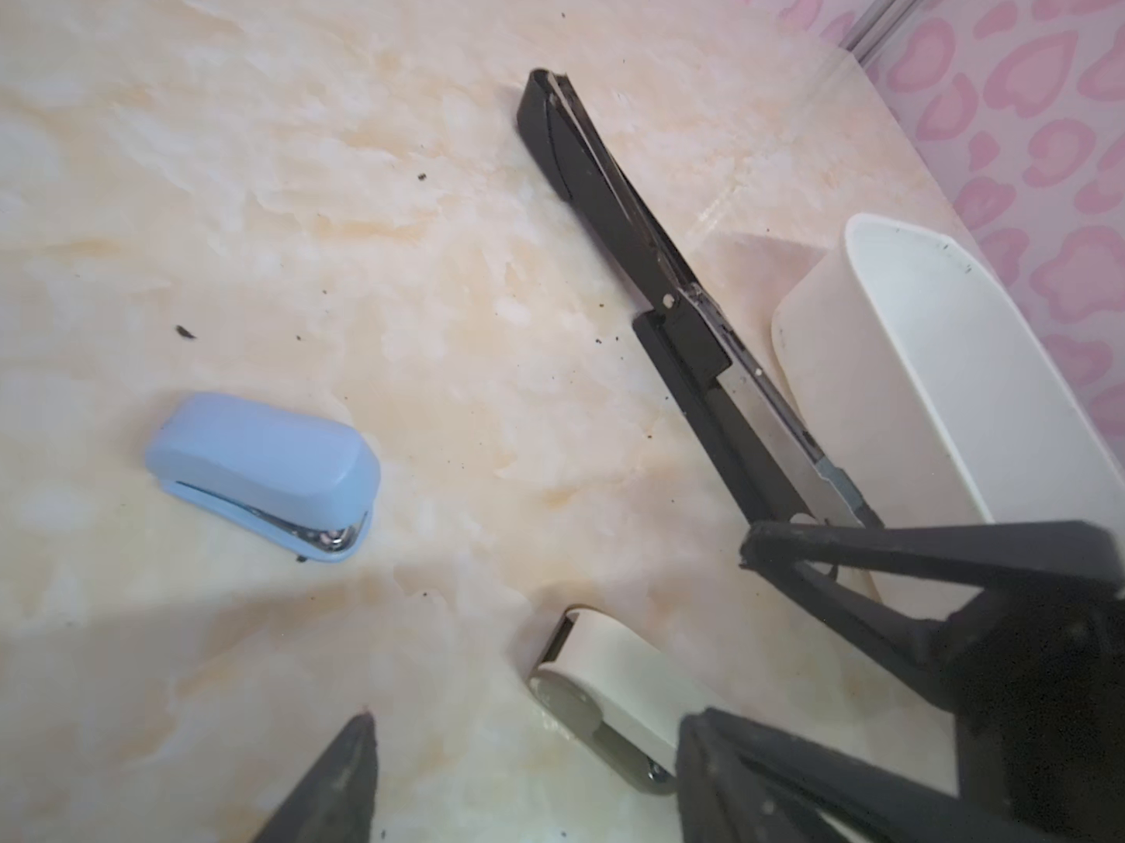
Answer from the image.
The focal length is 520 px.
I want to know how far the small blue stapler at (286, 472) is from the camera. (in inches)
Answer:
5.3
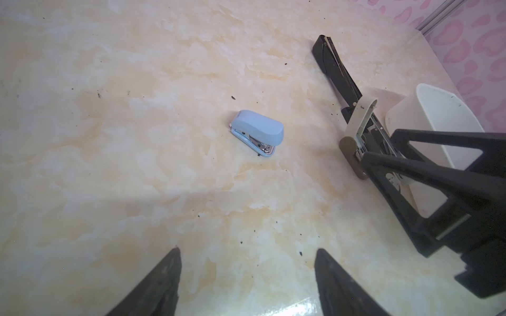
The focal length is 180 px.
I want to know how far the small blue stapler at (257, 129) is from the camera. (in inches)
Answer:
7.6
